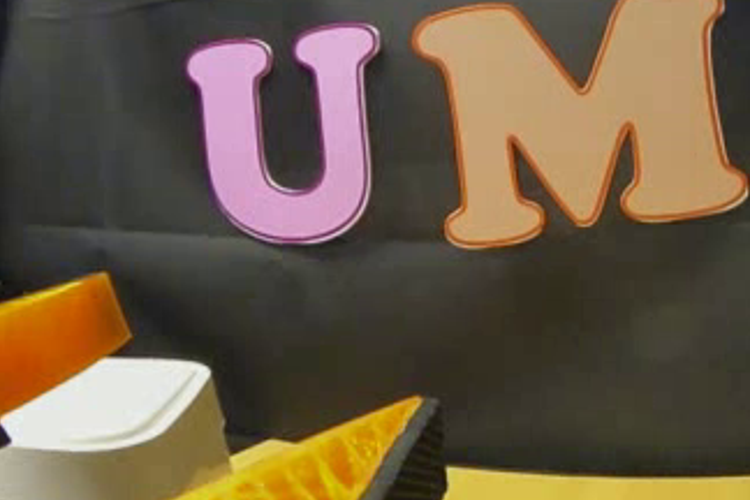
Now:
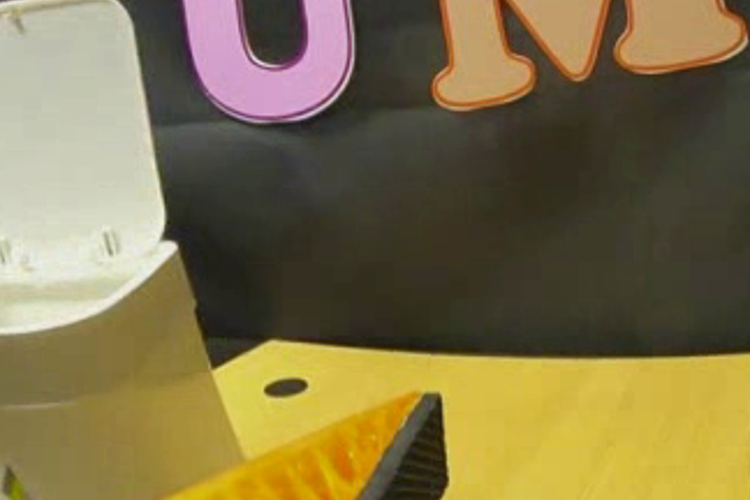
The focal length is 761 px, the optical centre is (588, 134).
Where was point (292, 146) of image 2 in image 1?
[306, 269]
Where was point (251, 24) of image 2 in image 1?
[270, 148]
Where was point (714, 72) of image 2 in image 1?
[715, 222]
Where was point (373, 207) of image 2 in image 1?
[381, 333]
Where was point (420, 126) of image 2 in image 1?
[430, 259]
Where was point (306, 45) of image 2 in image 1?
[324, 173]
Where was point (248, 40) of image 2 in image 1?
[267, 163]
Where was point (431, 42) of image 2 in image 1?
[446, 183]
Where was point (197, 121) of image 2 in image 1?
[215, 235]
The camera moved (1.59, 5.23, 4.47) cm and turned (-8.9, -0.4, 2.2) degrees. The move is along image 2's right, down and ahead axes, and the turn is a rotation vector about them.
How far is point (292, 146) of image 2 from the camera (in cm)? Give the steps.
Match in image 1: (306, 269)
Lens distortion: too large to triangulate
Depth by eye: about 94.2 cm
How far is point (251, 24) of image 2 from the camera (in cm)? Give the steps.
Match in image 1: (270, 148)
Lens distortion: too large to triangulate
Depth by eye: about 93.6 cm
